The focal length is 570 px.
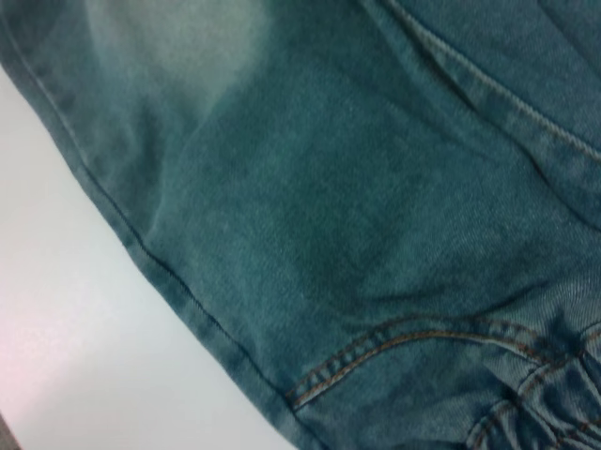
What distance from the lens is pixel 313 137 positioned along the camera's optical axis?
10.75 inches

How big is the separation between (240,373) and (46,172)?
16.7 cm

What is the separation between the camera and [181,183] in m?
0.292

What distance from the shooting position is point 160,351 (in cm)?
28.6

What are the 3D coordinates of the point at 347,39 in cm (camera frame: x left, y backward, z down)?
(-2.0, -27.7, -9.1)

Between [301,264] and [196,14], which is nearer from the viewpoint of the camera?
[301,264]

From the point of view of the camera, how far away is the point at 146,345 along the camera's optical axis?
289 mm

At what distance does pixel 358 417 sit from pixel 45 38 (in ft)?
0.956

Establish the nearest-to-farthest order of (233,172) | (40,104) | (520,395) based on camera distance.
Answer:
(520,395) < (233,172) < (40,104)

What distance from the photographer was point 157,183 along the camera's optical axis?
0.991ft

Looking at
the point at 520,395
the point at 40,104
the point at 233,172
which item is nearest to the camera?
the point at 520,395

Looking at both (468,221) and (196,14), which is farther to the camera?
(196,14)

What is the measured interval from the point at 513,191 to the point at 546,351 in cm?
6.5

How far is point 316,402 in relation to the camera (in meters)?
0.251

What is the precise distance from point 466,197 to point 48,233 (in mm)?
227

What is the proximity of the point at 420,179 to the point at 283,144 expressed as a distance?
2.75 inches

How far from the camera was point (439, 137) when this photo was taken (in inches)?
9.97

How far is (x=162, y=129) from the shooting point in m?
0.308

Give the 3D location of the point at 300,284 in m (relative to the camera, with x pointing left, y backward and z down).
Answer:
(0.003, -0.258, 0.026)

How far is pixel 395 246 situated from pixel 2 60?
280mm

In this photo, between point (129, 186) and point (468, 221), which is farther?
point (129, 186)

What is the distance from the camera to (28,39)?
35.9 centimetres

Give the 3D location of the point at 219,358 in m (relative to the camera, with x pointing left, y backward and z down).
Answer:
(0.042, -0.272, 0.063)
